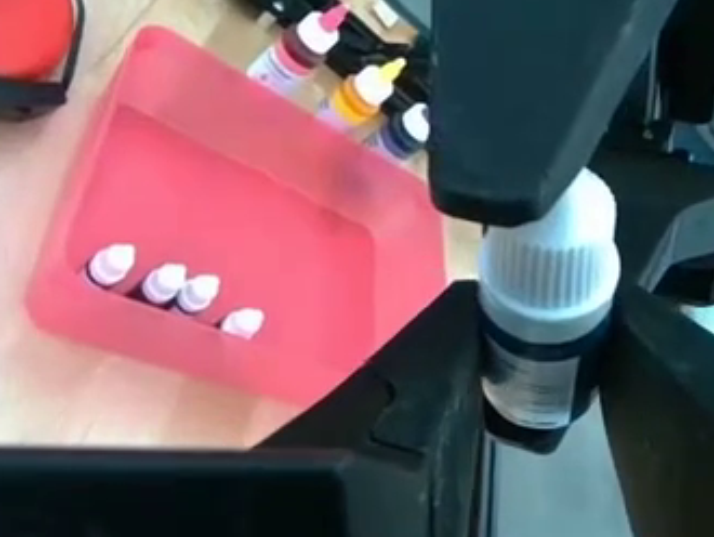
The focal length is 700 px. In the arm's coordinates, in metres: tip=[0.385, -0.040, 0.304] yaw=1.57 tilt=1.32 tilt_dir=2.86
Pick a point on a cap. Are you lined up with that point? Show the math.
Cap: pixel (544, 221)
Where the gripper would land if lowered straight down: below the image
Error right in the image ≈ -0.023 m
Error up in the image ≈ -0.013 m, after correcting for the viewing angle (in raw pixels, the point is above the landing spot)
Image right, in the arm's axes = (cos(yaw), sin(yaw)) = (cos(1.57), sin(1.57)) = (0.001, 1.000)
Image up, in the arm's axes = (-sin(yaw), cos(yaw)) = (-1.000, 0.001)
Move = error right × image right + error up × image up = -0.023 × (0.001, 1.000) + (-0.013) × (-1.000, 0.001) = (0.013, -0.023) m
New position = tip + move = (0.385, -0.040) + (0.013, -0.023) = (0.398, -0.063) m
Length of the move = √(0.013² + (-0.023)²) = 0.026 m
Lined up (within 0.02 m)? 0.026 ≥ 0.02, so no
